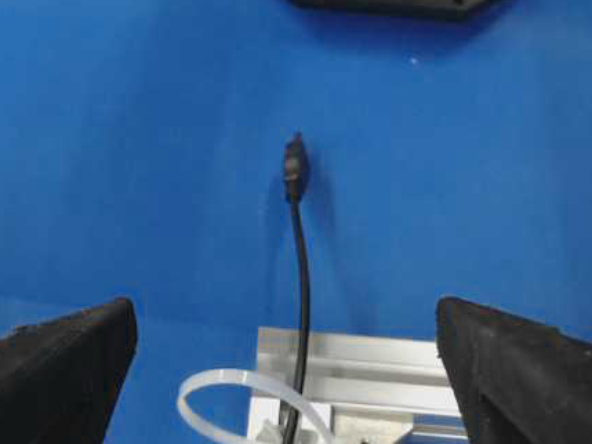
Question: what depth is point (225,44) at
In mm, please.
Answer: 432 mm

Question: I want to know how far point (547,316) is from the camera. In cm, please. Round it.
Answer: 35 cm

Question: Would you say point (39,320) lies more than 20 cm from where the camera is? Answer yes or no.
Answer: yes

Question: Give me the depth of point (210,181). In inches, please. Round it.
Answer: 15 in

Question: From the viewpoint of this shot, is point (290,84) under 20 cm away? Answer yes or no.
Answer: no

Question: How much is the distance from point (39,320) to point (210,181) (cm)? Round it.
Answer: 9 cm

